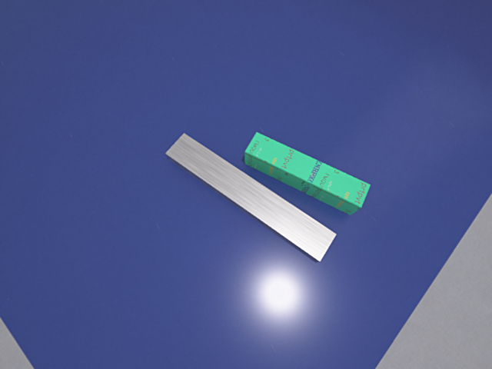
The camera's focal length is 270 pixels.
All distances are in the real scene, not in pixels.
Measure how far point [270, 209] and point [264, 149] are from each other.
about 6.3 centimeters
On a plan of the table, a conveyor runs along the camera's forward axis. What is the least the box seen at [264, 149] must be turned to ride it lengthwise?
about 60°
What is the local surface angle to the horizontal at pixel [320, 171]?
about 0°
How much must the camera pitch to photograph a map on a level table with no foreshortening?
about 20°
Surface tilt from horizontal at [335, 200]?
about 90°
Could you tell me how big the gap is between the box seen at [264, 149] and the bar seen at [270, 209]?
about 1.5 centimeters
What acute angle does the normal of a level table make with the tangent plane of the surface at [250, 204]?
about 90°
